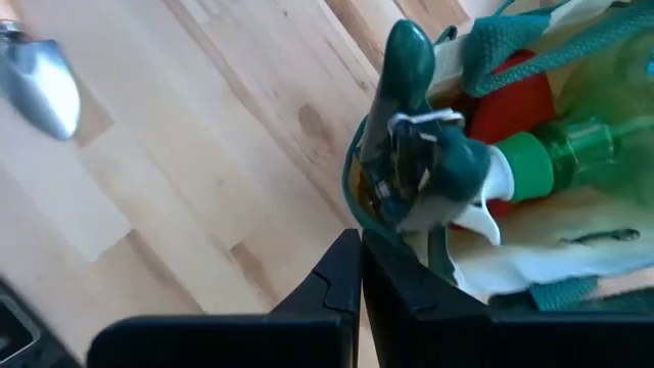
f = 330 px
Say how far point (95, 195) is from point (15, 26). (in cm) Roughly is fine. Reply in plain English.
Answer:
Best guess: 13 centimeters.
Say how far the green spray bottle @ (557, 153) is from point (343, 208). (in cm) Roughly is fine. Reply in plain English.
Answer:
Best guess: 15 centimeters.
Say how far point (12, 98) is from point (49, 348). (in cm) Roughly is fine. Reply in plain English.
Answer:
Best guess: 18 centimeters.
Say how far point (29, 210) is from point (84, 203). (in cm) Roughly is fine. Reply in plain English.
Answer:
Best guess: 4 centimeters.
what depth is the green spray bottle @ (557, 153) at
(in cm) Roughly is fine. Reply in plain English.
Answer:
About 14 centimeters.
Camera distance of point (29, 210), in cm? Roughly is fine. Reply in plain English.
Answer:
Close to 24 centimeters.
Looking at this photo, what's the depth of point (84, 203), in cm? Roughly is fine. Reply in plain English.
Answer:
Somewhere near 24 centimeters.
